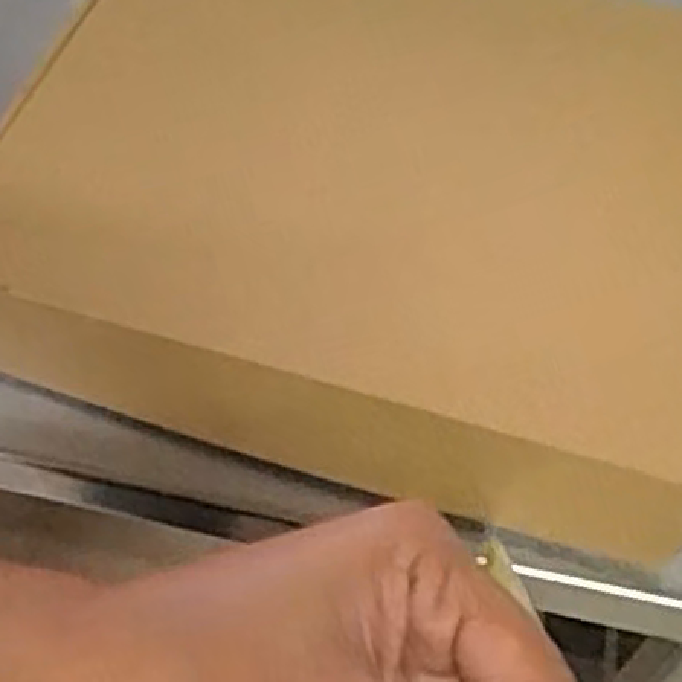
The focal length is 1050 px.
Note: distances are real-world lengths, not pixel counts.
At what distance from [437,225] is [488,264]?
0.099 feet

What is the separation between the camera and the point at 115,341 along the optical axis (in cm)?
46.1

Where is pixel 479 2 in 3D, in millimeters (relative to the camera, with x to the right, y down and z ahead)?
(74, -182, 557)

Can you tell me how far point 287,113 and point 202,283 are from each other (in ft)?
0.351

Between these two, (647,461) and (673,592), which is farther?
(673,592)

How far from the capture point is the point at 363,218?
1.593 ft

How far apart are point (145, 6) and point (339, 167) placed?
0.165m

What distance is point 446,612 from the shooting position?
228 millimetres

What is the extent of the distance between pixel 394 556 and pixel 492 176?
11.90 inches

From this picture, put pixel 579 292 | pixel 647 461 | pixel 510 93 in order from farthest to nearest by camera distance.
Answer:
1. pixel 510 93
2. pixel 579 292
3. pixel 647 461

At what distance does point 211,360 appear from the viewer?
45.3 cm

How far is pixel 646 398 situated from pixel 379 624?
24.3 cm

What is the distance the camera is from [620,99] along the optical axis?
0.520 metres

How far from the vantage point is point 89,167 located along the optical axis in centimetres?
50.8

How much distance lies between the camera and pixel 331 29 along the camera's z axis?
54.5cm

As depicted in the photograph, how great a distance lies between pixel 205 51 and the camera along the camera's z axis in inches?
21.24

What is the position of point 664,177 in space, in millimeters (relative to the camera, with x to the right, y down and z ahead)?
(150, -77, 498)

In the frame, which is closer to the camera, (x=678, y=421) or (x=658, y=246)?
(x=678, y=421)

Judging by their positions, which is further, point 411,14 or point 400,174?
point 411,14

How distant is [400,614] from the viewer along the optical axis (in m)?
0.225

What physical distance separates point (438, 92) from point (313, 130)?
6.5 centimetres

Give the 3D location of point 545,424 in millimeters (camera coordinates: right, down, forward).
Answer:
(81, 33, 431)

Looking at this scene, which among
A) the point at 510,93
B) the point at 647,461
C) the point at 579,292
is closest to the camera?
the point at 647,461
